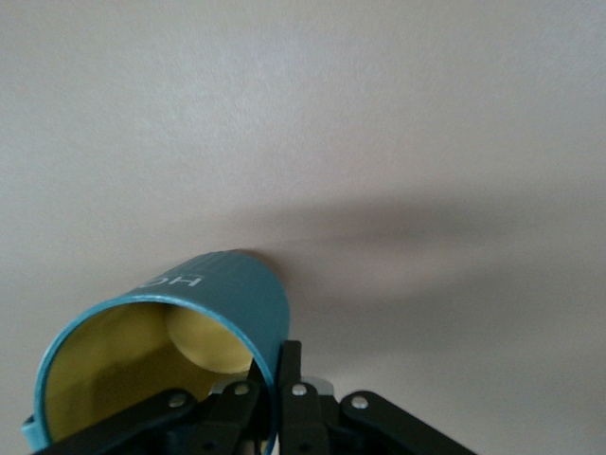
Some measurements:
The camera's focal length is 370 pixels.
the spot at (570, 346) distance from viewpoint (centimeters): 23.9
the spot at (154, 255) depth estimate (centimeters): 23.7
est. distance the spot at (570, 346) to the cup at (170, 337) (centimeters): 25.3
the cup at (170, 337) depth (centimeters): 20.5
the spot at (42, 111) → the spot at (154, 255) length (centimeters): 11.1
